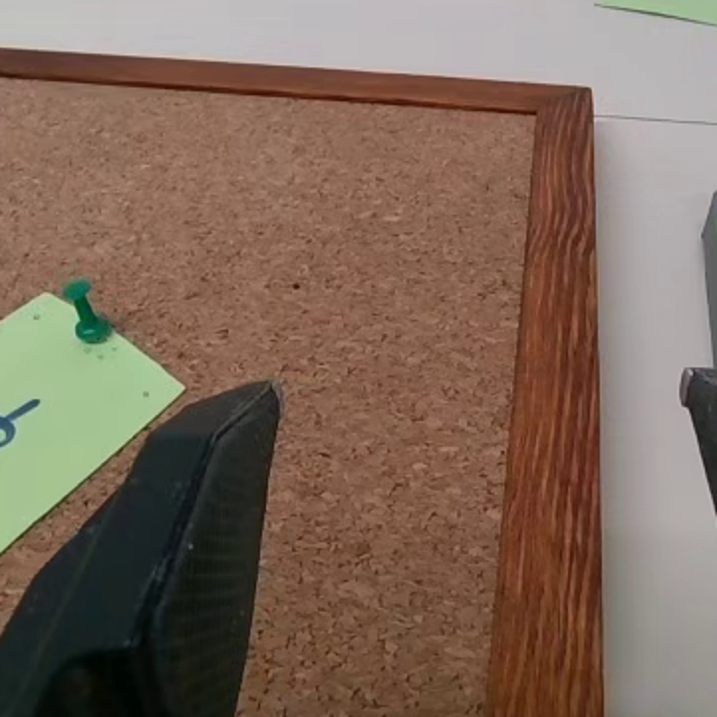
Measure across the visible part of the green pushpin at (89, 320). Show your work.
Actual span ~ 1.5 cm
Endpoints: (70, 282), (100, 342)
Apparent span = sqrt((100 - 70)**2 + (342 - 282)**2) = 67 px
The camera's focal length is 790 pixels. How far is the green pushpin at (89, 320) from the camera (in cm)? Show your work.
Depth = focal length * actual span / apparent span = 790 * 1.5 / 67 = 17.7 cm
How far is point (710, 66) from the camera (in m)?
0.318
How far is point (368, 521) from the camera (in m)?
0.148
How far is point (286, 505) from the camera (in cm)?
15.0
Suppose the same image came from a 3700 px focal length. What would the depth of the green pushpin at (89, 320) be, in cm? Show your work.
Depth = focal length * actual span / apparent span = 3700 * 1.5 / 67 = 82.8 cm
